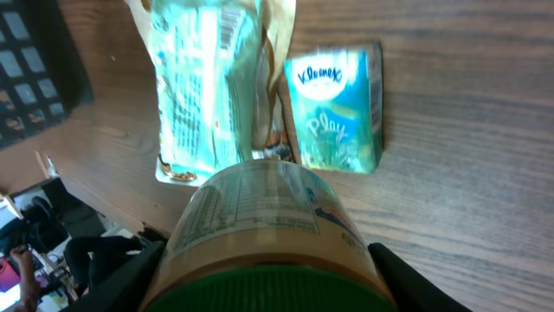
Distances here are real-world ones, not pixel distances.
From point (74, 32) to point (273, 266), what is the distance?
0.42m

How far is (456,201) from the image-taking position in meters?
0.17

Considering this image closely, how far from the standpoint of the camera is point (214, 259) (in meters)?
0.07

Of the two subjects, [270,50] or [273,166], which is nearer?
[273,166]

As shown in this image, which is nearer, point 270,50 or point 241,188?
point 241,188

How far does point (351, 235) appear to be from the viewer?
80mm

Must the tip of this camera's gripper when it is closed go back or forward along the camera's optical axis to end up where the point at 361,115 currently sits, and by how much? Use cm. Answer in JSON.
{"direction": "forward", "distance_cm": 6.3}

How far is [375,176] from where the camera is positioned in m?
0.20

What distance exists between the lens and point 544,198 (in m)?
0.15

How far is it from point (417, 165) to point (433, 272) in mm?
90

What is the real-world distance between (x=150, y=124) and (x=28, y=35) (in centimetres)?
16.3

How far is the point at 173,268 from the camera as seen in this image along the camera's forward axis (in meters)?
0.07

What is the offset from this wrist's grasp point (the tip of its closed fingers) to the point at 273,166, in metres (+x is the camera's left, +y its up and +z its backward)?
(0.000, 0.030, -0.008)

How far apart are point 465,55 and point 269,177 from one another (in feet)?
0.40

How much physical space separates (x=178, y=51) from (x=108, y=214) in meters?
0.59

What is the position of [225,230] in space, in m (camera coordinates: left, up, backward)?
(0.013, -0.020, -0.074)

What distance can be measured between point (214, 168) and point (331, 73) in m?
0.10

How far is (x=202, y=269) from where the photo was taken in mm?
64

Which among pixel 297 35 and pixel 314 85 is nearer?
pixel 314 85

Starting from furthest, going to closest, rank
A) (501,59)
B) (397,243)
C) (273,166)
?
(397,243), (501,59), (273,166)

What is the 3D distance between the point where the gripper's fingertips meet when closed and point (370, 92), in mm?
105

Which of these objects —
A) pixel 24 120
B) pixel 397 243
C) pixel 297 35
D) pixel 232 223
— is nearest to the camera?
pixel 232 223

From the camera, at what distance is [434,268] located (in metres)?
0.20

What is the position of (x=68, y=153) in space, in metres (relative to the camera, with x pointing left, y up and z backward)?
(0.445, 0.002, -0.602)

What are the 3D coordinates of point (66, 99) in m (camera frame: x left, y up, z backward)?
(0.274, 0.073, -0.366)

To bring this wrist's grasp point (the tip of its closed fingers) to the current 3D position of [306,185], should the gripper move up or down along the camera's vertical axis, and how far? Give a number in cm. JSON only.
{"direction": "up", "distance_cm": 2.5}

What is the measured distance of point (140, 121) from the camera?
1.171 ft
